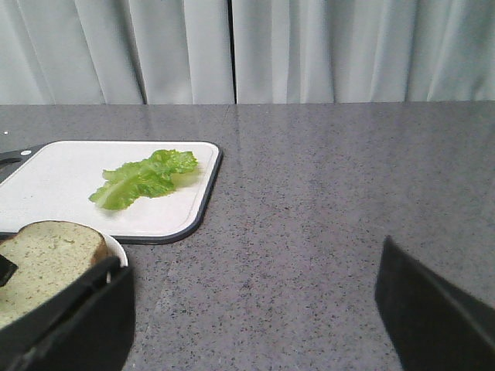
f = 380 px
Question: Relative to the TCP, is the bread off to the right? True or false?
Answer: False.

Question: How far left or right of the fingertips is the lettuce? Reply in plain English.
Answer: The lateral offset of the lettuce from the gripper fingertips is 13.9 cm left.

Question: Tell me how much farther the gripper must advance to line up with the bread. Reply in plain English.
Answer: Looking down the gripper's axis, the fingertips are behind the bread by 21.6 cm.

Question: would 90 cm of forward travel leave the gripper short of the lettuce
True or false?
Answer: False.

